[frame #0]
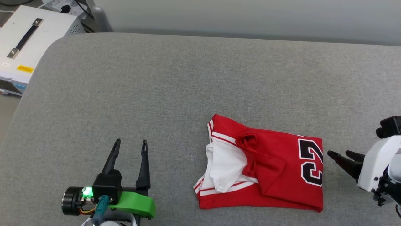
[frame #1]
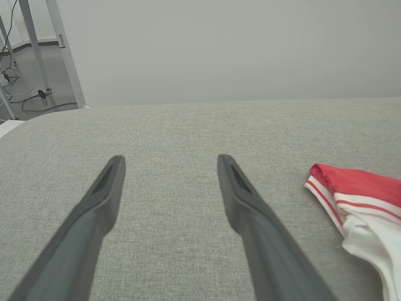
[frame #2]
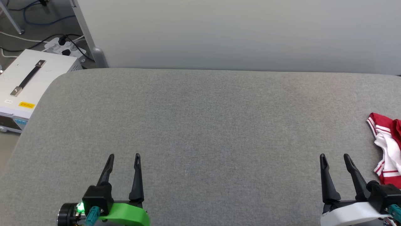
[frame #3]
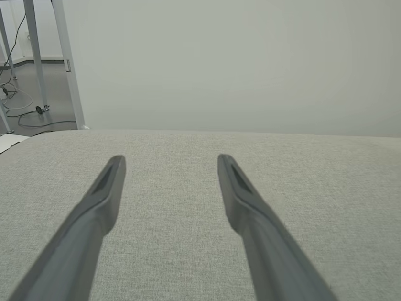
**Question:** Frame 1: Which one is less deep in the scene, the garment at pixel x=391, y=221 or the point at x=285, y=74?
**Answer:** The garment at pixel x=391, y=221.

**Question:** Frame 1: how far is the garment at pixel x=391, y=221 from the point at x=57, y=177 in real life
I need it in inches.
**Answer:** 13.2 in.

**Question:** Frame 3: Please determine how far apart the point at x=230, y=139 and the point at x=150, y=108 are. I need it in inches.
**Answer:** 13.3 in.

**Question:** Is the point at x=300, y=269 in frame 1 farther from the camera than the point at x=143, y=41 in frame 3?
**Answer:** No.

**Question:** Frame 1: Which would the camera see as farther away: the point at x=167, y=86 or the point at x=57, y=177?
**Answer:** The point at x=167, y=86.

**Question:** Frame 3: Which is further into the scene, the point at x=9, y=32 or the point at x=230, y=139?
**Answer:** The point at x=9, y=32.

